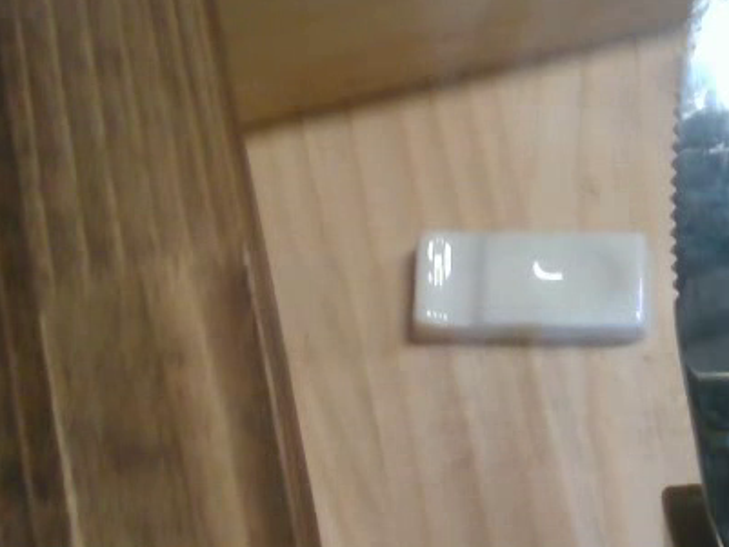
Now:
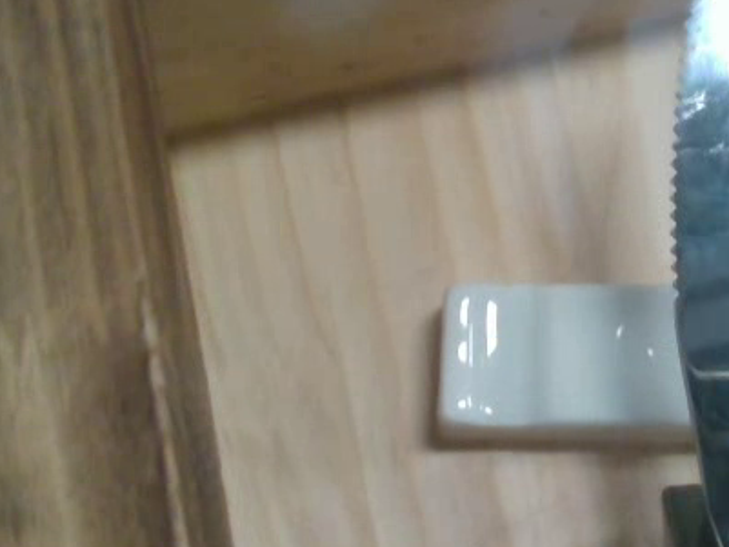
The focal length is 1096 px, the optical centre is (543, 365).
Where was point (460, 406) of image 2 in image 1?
[428, 314]
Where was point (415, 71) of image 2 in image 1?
[397, 83]
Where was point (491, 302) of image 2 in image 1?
[449, 243]
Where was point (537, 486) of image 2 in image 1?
[480, 368]
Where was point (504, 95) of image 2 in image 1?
[460, 99]
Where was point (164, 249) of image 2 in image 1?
[251, 213]
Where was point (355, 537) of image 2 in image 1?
[358, 402]
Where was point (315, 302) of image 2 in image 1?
[329, 244]
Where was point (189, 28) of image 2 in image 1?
[246, 61]
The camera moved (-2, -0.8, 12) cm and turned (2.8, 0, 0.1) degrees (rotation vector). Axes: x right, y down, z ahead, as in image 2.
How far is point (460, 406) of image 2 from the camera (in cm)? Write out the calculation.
Same point in image 1: (428, 314)
Lens distortion: small
Corrected for the turn = (428, 314) rotated by (-2.8, 0, -0.1) degrees = (428, 368)
Shift in y = 368 − 406 = -38 px
Pixels from centre = 368 − 365 = 3 px
Depth = (focal length × move down − pixels from centre × move ahead) / shift = (1096 × (-0.8) − 3 × 12) / (-38) = (-876.8 − 36) / (-38) = -912.8 / (-38) = 24.0 cm
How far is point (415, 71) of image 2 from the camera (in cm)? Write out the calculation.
Same point in image 1: (397, 83)
Lens distortion: small
Corrected for the turn = (397, 83) rotated by (-2.8, 0, -0.1) degrees = (398, 140)
Shift in y = 140 − 71 = 69 px
Pixels from centre = 140 − 365 = -225 px
Depth = (focal length × move down − pixels from centre × move ahead) / shift = (1096 × (-0.8) − (-225) × 12) / 69 = (-876.8 − (-2700)) / 69 = 1823.2 / 69 = 26.4 cm
